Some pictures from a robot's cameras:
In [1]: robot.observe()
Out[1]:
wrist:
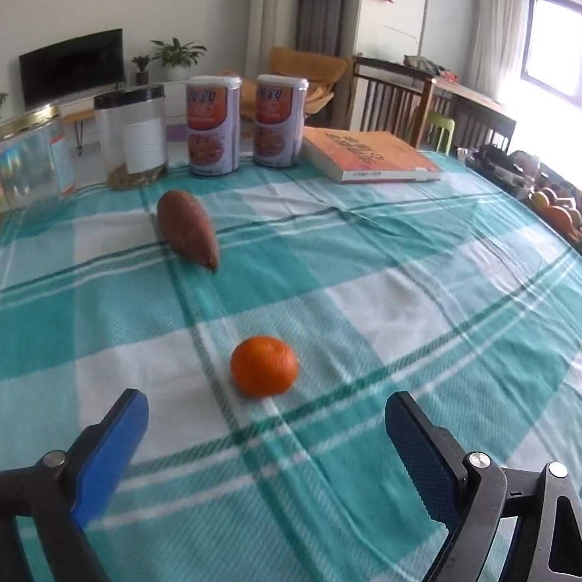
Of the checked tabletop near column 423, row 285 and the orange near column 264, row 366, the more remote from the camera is the checked tabletop.
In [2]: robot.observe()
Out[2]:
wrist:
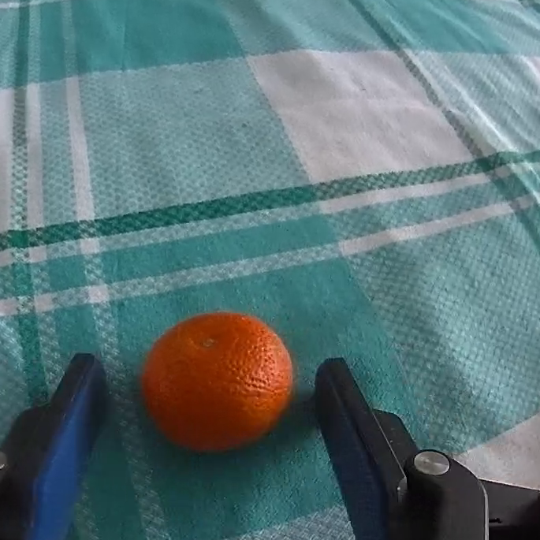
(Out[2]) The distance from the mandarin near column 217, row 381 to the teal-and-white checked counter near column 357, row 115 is 13.1 centimetres.
